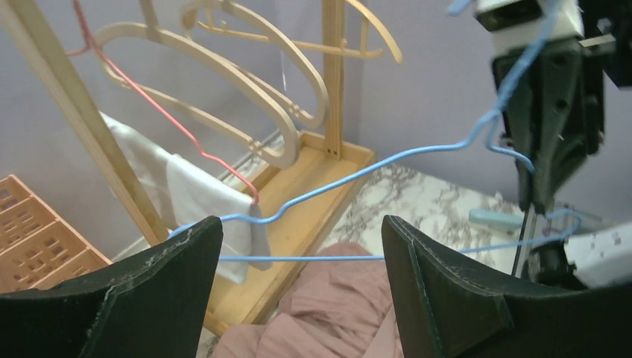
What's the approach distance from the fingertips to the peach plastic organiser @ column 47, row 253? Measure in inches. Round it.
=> Roughly 5 inches.
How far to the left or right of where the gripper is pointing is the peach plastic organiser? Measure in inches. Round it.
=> Left by 14 inches.
